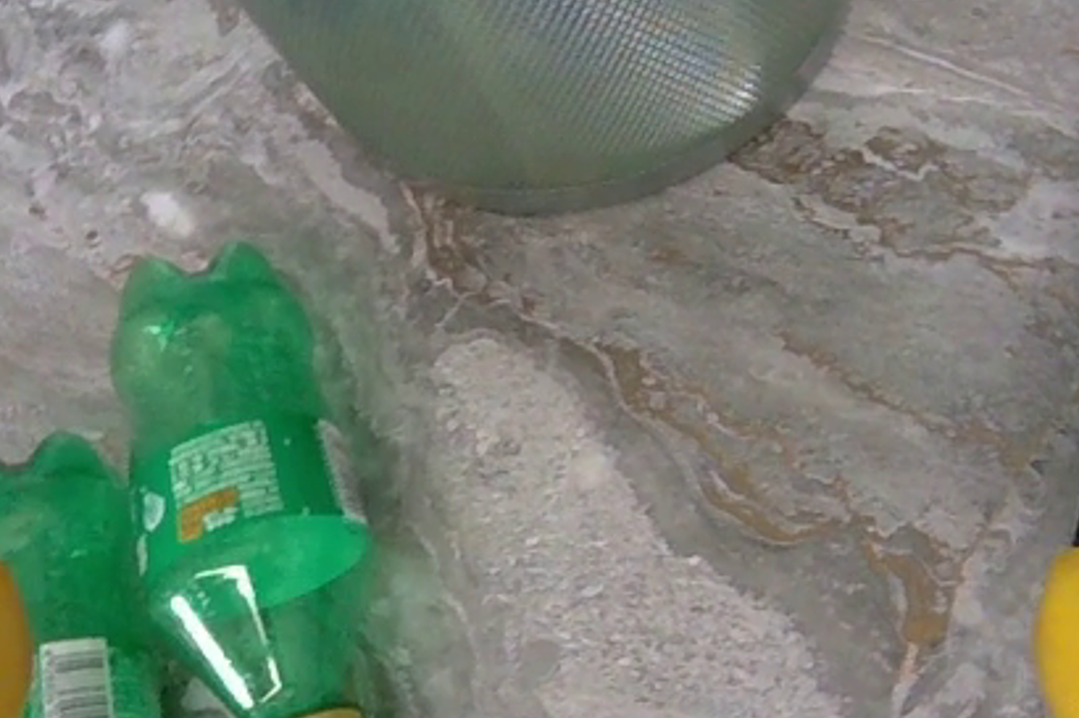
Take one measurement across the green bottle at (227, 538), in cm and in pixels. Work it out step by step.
Physical span ≈ 5.7 cm
Endpoints: (141, 553), (361, 517)
Span in pixels = √((361 − 141)² + (553 − 517)²) = 223 px
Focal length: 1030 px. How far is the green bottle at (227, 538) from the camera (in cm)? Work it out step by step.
Distance from the camera = focal length × physical span / span in pixels = 1030 × 5.7 / 223 = 26.3 cm
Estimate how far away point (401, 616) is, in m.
0.297
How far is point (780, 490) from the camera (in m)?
0.287
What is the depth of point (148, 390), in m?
0.291
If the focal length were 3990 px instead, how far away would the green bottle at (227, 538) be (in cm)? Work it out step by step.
Distance from the camera = focal length × physical span / span in pixels = 3990 × 5.7 / 223 = 102.0 cm
